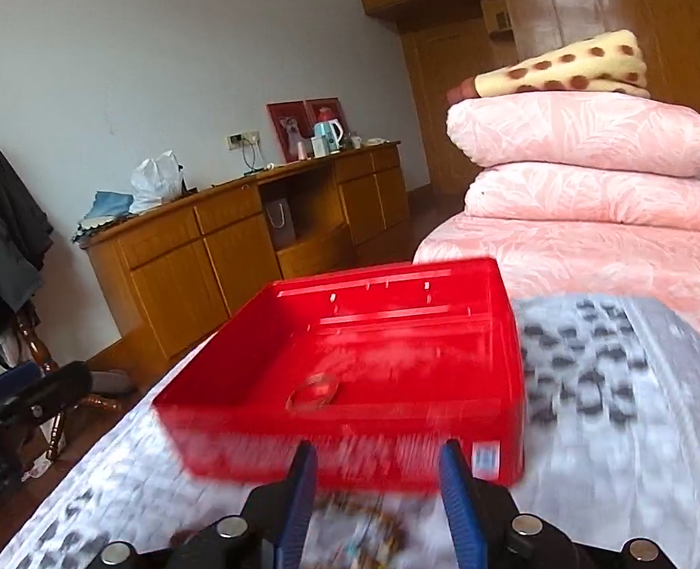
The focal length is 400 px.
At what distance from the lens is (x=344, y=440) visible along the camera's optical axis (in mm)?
205

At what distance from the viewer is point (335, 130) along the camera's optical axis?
2443 mm

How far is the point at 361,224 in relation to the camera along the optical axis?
2.583 m

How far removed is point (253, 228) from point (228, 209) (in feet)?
0.567

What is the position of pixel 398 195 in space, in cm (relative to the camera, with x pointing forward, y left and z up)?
(293.8, -35.5, 67.0)

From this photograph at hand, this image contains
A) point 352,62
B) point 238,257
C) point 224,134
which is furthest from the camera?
point 352,62

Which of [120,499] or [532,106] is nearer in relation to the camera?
[120,499]

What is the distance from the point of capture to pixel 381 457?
20.3 cm

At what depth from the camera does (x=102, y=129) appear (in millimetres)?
1662

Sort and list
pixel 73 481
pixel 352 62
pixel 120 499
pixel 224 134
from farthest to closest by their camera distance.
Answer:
1. pixel 352 62
2. pixel 224 134
3. pixel 73 481
4. pixel 120 499

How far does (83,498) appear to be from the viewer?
0.843 ft

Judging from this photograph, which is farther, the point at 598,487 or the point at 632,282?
the point at 632,282

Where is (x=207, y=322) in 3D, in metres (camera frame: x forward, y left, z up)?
(1.719, 0.642, -0.153)

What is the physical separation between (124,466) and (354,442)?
23.6cm

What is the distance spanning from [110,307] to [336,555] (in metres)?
1.928

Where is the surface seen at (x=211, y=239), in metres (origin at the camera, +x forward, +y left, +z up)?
(1.725, 0.621, 0.213)

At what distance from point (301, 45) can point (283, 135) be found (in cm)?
84.0

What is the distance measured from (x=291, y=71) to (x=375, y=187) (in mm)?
1110

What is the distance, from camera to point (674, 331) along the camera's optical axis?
28.8 centimetres

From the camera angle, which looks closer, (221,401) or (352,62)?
(221,401)

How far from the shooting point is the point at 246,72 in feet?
7.724

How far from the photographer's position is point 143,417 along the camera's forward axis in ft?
1.189

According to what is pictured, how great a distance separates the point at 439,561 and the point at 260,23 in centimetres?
310.2
